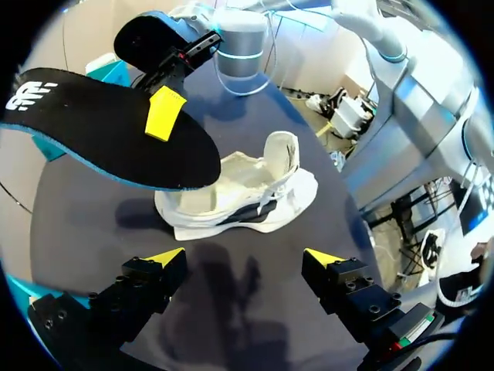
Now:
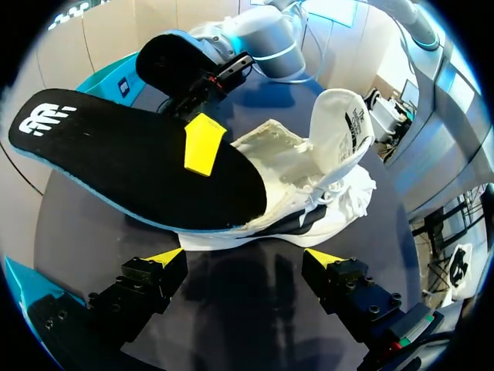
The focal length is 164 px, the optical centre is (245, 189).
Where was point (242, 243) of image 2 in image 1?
[216, 232]
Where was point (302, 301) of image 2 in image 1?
[266, 274]
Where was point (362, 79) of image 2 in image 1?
[330, 78]
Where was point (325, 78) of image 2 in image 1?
[293, 76]
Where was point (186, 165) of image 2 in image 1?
moved
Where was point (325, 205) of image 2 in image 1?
[275, 201]
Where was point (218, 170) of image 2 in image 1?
moved
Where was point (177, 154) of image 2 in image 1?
moved
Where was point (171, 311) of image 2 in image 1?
hidden
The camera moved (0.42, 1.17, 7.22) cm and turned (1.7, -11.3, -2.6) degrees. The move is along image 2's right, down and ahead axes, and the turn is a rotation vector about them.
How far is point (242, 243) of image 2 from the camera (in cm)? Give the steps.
Match in image 1: (216, 232)
Lens distortion: small
With the camera's turn undone = (216, 232) rotated by (-1.7, 11.3, 2.6) degrees = (247, 236)
Shift in y = 236 - 243 = -7 px, too small to triangulate
Estimated depth ≈ 19.0 cm
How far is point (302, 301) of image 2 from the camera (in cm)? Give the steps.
Match in image 1: (266, 274)
Lens distortion: too large to triangulate
Estimated depth ≈ 16.0 cm
